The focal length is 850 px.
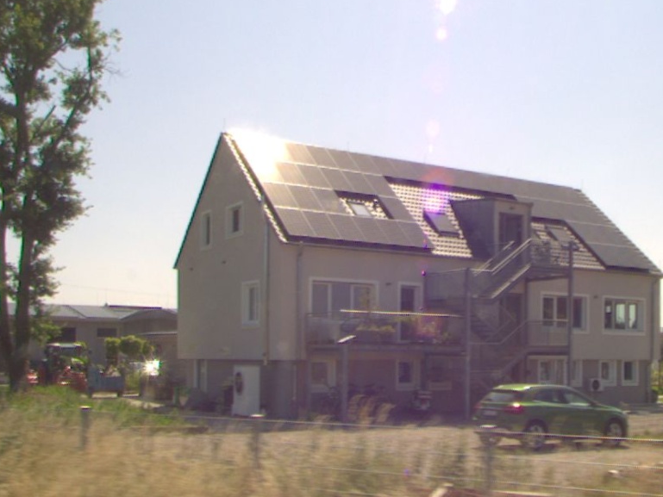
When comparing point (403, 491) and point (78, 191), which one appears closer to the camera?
point (403, 491)

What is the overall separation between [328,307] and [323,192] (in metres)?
4.78

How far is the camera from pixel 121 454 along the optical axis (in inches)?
328

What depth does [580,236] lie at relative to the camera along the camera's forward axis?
38.5 metres

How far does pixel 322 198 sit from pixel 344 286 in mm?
4603

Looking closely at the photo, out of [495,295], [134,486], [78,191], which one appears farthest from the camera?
[78,191]

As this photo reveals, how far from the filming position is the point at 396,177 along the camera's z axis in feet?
120

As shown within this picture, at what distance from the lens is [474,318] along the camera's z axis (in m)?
33.1

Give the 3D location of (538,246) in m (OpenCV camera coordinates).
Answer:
(7.90, -0.09, 31.85)

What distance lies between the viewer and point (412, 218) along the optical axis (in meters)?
33.9

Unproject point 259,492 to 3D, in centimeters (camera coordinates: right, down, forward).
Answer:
(-65, 213, 762)

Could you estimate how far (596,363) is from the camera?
36.5 metres

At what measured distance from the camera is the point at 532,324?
34532mm

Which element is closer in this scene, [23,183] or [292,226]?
[292,226]

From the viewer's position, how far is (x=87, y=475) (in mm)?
6803

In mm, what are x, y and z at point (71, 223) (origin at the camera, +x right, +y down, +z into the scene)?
(-10471, -893, 35947)

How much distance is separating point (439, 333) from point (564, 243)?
7012 mm

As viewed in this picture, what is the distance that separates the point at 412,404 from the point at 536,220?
1262 cm

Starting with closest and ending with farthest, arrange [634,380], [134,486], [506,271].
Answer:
[134,486] < [506,271] < [634,380]

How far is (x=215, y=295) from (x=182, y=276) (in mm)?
4201

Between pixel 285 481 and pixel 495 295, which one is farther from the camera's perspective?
pixel 495 295

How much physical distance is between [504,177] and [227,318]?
1581 cm

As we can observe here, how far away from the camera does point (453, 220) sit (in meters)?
35.5
